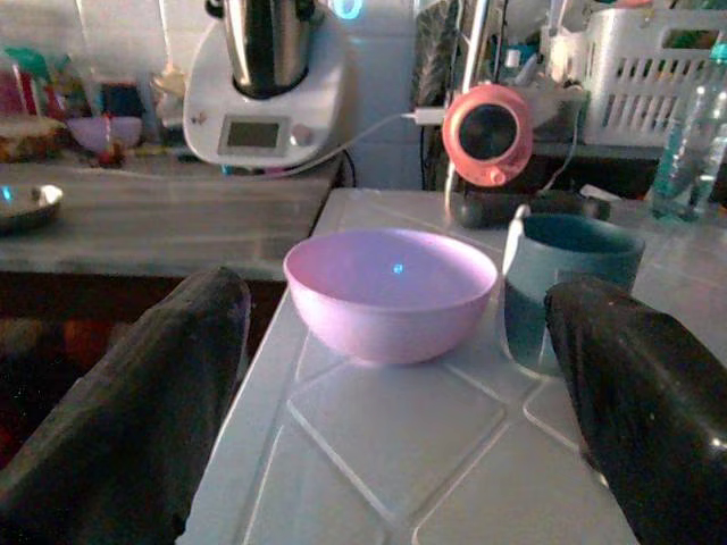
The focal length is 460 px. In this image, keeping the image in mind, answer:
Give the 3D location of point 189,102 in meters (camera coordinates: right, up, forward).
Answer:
(-0.309, 0.292, 0.821)

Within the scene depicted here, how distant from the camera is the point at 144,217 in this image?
0.571 meters

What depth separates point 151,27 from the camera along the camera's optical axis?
97.2cm

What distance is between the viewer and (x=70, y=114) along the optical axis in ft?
3.287

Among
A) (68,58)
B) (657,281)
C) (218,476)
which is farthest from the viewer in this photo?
(68,58)

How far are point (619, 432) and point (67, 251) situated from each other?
530 millimetres

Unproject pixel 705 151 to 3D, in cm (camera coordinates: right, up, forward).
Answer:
(43.8, 14.6, 58.3)

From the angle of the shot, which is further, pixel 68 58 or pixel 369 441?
pixel 68 58

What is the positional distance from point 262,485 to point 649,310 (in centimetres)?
18.6

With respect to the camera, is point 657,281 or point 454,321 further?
point 657,281

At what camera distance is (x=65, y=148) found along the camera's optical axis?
0.891 metres

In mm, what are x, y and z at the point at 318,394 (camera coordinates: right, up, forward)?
(-25, -75, 268)

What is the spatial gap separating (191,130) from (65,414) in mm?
835

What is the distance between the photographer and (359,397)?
26.3 cm

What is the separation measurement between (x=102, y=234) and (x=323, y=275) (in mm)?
332

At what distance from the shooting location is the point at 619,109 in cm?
67.4

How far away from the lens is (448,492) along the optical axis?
0.202 m

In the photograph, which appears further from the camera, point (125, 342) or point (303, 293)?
point (303, 293)

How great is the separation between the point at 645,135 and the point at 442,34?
387 mm

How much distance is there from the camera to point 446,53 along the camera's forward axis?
83.7cm

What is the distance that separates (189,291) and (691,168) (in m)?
0.699

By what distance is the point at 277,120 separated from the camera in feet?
2.608

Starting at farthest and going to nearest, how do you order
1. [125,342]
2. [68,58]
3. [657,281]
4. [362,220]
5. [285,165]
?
[68,58]
[285,165]
[362,220]
[657,281]
[125,342]
